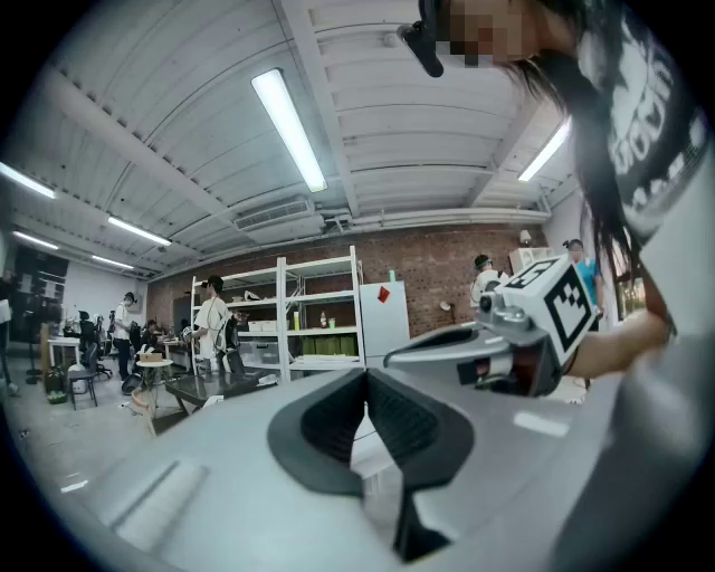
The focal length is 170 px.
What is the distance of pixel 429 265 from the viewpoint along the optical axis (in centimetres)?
259.7

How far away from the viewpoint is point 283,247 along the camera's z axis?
9.657ft

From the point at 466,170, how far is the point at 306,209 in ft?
7.211

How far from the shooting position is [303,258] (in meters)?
2.865

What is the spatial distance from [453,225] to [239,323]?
3.892 metres

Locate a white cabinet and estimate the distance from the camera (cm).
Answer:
(382,318), 193.5 cm

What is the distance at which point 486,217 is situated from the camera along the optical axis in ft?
7.818

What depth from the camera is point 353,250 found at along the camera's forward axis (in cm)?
207.1

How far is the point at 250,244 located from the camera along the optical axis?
9.989 ft

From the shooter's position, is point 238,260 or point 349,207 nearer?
point 349,207

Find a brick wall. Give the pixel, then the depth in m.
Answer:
[447,269], 2.551 m

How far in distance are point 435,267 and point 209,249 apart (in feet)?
16.219

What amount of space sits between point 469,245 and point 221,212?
3969 mm

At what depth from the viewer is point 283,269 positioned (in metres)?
2.145

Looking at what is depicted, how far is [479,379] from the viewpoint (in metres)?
0.113

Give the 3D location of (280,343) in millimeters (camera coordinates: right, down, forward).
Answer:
(-1012, 731, 1956)

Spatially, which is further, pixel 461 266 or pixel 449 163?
pixel 461 266

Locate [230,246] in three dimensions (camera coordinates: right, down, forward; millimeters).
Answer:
(-3006, -916, 3276)

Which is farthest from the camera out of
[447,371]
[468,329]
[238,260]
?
[238,260]
